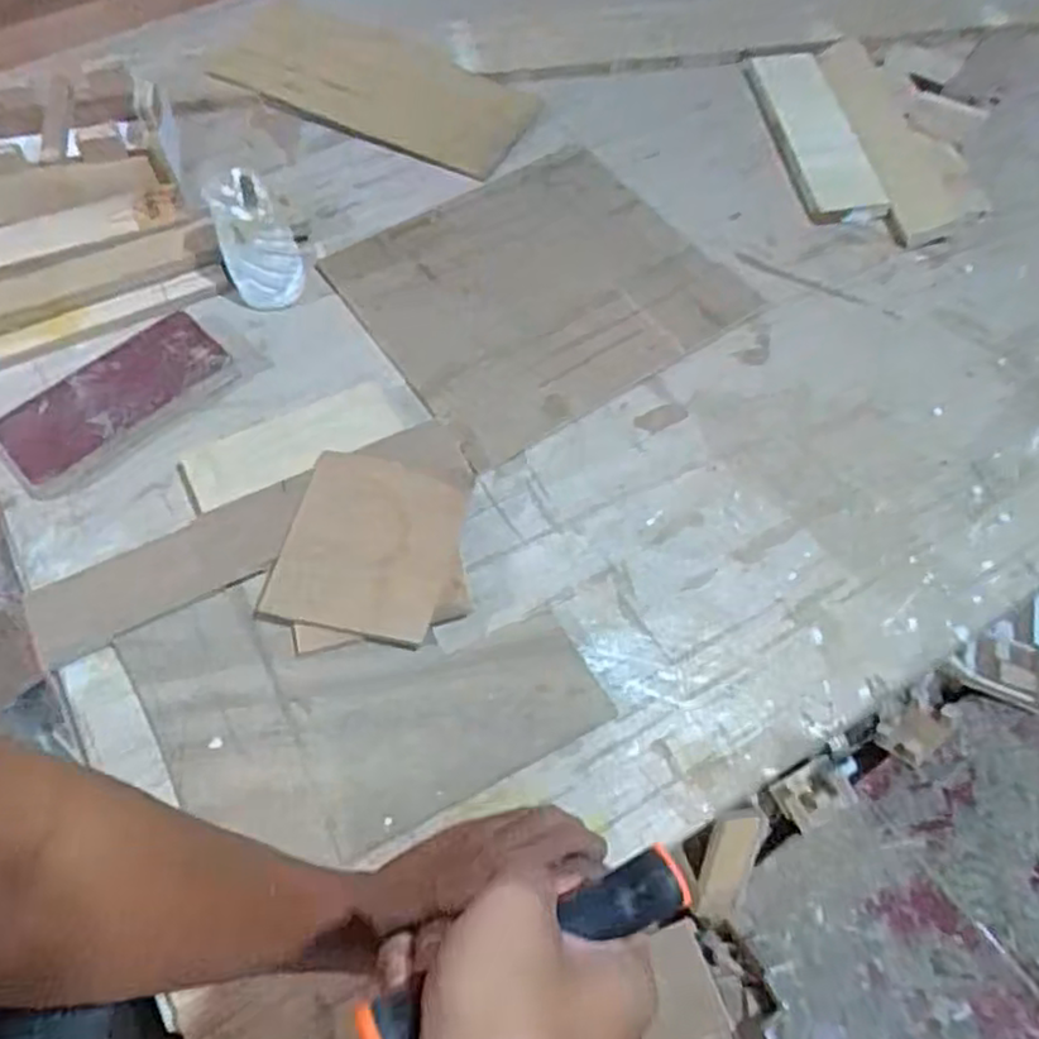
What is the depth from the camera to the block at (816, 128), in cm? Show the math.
Edges: (773, 54), (856, 218)
True span parallel to the image plane ≈ 19.3 cm
Span in the image = √((856 − 773)² + (218 − 54)²) = 184 px
Focal length ≈ 830 px
Depth = focal length × true span / span in the image = 830 × 19.3 / 184 = 87.1 cm
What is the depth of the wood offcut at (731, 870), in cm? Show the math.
Edges: (755, 807), (710, 920)
True span parallel to the image plane ≈ 14.9 cm
Span in the image = √((755 − 710)² + (920 − 807)²) = 122 px
Depth = focal length × true span / span in the image = 830 × 14.9 / 122 = 101.4 cm
